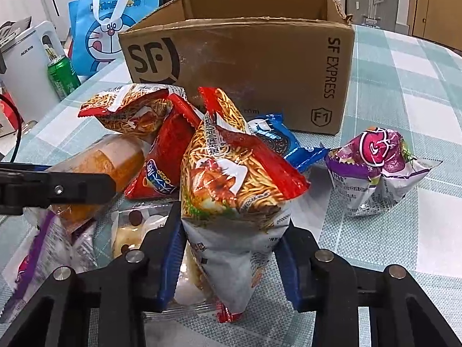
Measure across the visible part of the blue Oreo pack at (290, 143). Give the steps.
True size ~ 6.7 cm
Endpoints: (256, 118), (316, 162)
Apparent size = sqrt((316 - 256)**2 + (162 - 118)**2) = 74 px
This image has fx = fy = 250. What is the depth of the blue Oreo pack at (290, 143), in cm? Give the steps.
Depth = focal length * true size / apparent size = 250 * 6.7 / 74 = 22.6 cm
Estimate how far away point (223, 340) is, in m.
0.132
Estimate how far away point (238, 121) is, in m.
0.104
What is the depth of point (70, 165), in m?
0.178
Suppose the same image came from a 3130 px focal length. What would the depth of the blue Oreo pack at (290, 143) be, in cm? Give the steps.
Depth = focal length * true size / apparent size = 3130 * 6.7 / 74 = 283.4 cm
